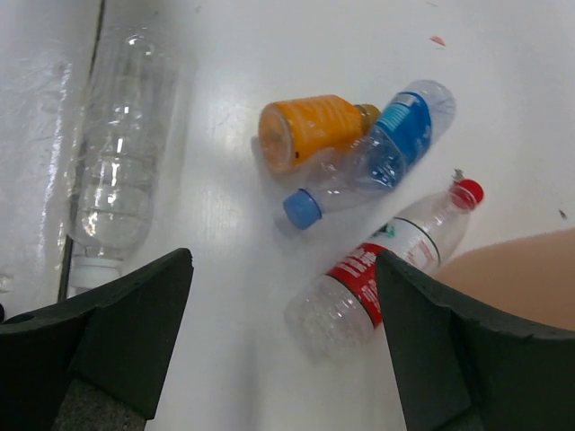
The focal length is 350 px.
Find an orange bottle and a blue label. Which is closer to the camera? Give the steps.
Orange bottle: at (298, 127), depth ≈ 28.7 cm
Blue label: at (406, 120), depth ≈ 32.2 cm
Depths: 28.7 < 32.2
Closer: orange bottle
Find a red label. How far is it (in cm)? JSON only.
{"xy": [354, 271], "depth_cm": 29.0}
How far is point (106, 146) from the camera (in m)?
0.300
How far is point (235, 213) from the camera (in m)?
0.323
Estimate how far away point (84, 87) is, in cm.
30.1
